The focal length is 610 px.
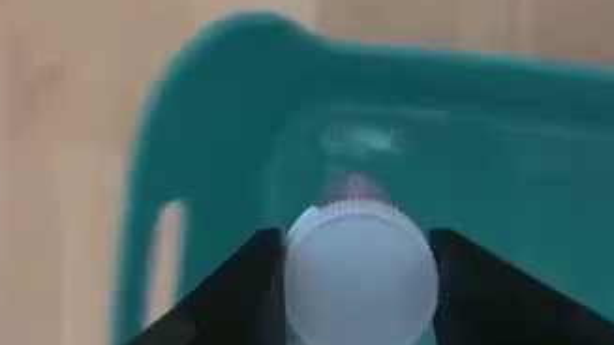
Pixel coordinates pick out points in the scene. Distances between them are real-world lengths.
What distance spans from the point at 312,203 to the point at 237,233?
0.03 m

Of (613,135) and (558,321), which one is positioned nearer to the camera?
(558,321)

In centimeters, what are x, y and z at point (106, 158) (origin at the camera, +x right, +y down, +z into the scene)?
(-7.5, -0.5, 22.5)

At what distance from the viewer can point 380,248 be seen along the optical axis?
97 mm

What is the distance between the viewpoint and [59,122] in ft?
0.75

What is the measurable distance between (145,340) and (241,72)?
0.09 metres

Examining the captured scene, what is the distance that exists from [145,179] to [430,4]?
0.366 ft

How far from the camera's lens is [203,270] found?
178 millimetres

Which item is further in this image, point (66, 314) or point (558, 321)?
point (66, 314)

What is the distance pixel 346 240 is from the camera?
97 mm

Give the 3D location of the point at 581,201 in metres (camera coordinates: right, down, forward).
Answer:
(0.087, 0.009, 0.192)

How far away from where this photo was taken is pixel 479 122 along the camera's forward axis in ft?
0.64

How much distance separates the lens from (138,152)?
138mm

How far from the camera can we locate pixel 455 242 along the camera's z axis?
99mm

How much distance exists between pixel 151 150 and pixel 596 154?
136 millimetres

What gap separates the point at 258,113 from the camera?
0.18 meters

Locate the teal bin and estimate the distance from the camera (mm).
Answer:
(207, 92), 147 mm

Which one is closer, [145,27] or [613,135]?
[613,135]
